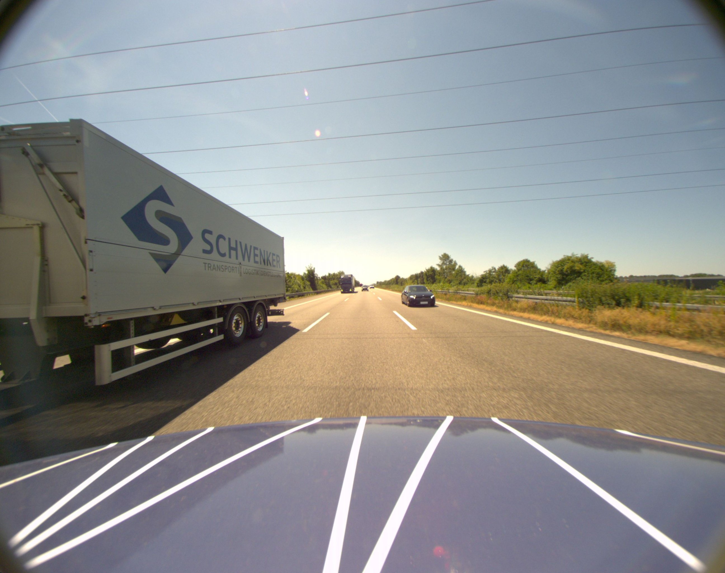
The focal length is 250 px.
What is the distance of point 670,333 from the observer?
6.27 meters

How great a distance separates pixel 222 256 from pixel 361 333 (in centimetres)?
482

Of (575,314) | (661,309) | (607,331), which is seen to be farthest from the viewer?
(575,314)

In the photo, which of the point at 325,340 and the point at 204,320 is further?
the point at 325,340

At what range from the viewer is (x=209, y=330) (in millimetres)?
5400

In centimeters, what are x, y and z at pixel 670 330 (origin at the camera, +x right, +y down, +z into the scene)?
(756, 100, 627)

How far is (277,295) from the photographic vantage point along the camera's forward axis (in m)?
9.41

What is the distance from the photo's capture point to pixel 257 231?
7.83 meters

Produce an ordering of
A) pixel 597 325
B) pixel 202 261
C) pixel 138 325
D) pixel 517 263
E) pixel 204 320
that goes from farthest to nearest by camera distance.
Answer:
pixel 517 263 → pixel 597 325 → pixel 204 320 → pixel 202 261 → pixel 138 325

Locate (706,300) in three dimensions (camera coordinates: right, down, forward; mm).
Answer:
(8324, 269, 6182)

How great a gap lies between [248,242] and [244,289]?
4.46 ft

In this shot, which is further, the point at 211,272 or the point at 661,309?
the point at 661,309

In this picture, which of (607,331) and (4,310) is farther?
(607,331)

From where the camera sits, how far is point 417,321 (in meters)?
11.1

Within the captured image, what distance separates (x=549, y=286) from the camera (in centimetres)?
3864

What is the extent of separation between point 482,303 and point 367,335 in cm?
1169

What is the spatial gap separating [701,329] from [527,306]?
6.02m

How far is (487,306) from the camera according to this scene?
1463 centimetres

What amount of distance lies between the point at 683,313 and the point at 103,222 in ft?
38.0

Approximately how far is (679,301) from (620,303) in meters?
1.31

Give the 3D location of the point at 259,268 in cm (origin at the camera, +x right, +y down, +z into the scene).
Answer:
(-325, -63, 788)

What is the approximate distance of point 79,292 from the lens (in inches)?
127

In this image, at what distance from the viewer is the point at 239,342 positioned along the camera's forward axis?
6.65 m
